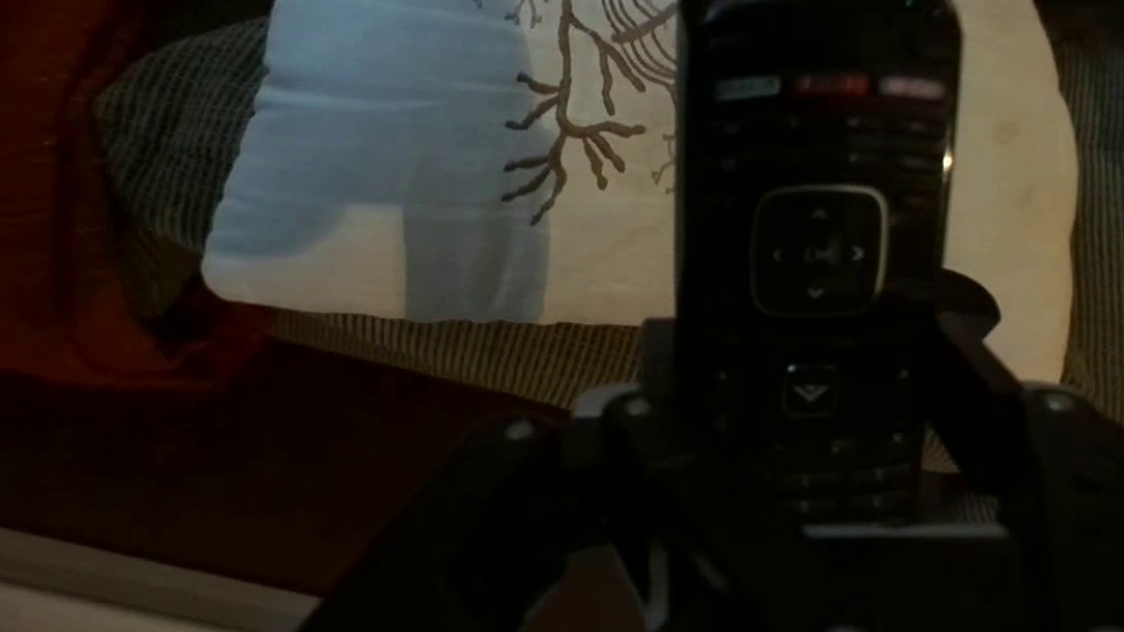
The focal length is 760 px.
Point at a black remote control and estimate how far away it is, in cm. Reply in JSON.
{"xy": [819, 42], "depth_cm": 13.8}
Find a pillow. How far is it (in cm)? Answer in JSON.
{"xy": [447, 190], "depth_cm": 31.1}
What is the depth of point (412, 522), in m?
0.096
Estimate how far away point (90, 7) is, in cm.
36.6
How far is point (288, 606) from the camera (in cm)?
58.7
